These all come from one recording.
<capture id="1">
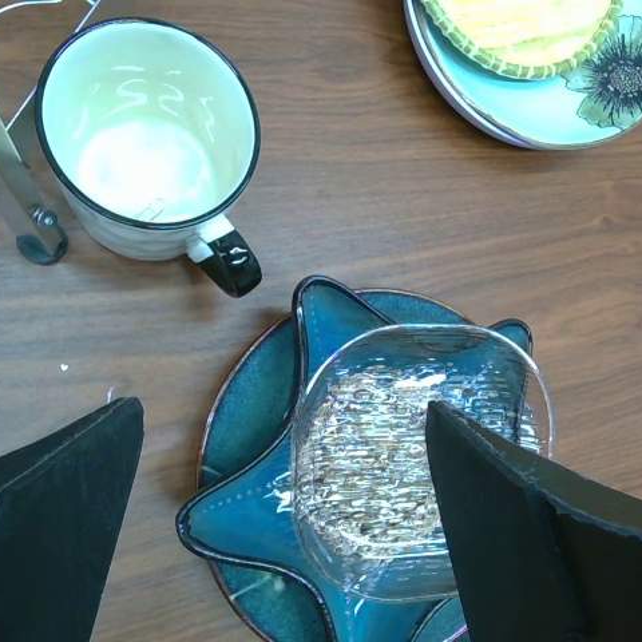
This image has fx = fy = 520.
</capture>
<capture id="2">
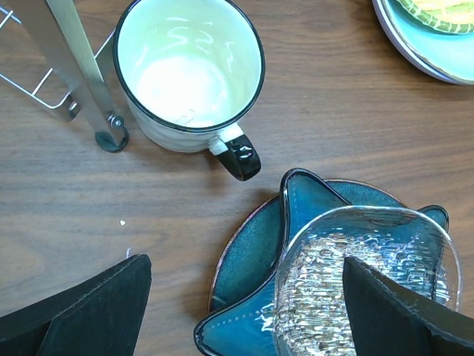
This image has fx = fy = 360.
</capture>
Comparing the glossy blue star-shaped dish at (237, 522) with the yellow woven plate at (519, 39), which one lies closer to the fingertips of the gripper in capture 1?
glossy blue star-shaped dish
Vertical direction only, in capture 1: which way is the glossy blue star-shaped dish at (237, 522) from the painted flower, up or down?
down
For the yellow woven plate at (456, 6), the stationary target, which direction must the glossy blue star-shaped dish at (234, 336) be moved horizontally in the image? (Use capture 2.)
right
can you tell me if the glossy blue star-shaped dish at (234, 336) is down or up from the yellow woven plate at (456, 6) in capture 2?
down
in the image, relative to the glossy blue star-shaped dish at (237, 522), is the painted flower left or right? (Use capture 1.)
right
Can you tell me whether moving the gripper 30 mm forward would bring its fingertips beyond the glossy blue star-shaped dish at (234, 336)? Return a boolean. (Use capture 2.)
True
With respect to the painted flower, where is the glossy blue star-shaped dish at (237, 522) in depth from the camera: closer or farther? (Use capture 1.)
closer
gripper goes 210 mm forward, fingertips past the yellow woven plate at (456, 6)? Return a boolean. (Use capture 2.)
False
